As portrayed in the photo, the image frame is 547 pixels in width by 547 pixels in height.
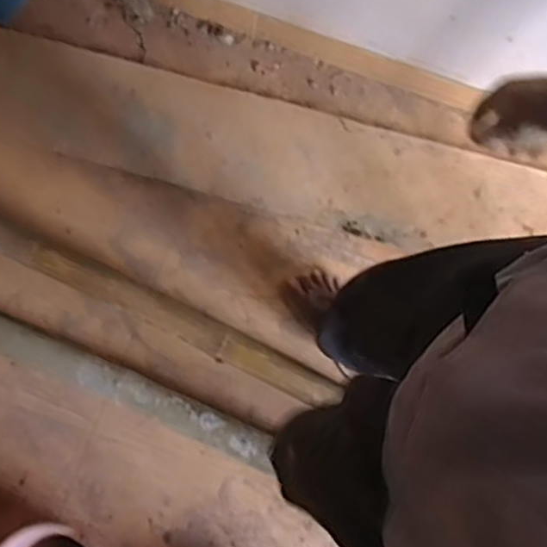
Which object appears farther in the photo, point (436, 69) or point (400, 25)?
point (436, 69)

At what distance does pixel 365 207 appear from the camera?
1365mm

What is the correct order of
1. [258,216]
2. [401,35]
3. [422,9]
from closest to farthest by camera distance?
[422,9] → [401,35] → [258,216]

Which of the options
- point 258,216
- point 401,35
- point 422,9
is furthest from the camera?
point 258,216

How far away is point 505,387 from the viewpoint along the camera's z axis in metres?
0.324

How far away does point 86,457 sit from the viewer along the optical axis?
1.265 meters

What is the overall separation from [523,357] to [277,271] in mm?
1029

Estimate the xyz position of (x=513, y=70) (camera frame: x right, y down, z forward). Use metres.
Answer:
(0.420, -0.362, 1.199)

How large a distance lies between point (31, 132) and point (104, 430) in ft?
2.017

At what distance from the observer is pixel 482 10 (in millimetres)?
1072

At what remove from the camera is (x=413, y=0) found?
1091 millimetres

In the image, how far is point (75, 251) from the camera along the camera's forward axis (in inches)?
52.13

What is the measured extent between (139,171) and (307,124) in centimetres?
36.5

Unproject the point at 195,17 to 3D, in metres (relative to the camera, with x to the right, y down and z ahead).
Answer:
(-0.171, -0.556, 1.386)

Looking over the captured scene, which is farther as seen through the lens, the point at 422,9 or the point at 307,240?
the point at 307,240

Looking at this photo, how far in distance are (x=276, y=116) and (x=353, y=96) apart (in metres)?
0.169

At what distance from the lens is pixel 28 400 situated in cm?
126.3

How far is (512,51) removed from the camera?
114.8 cm

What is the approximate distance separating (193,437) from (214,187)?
0.493 m

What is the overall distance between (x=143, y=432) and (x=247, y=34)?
2.831 ft

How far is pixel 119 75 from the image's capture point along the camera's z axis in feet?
4.298

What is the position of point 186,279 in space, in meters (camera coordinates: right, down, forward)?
(-0.179, 0.011, 1.326)
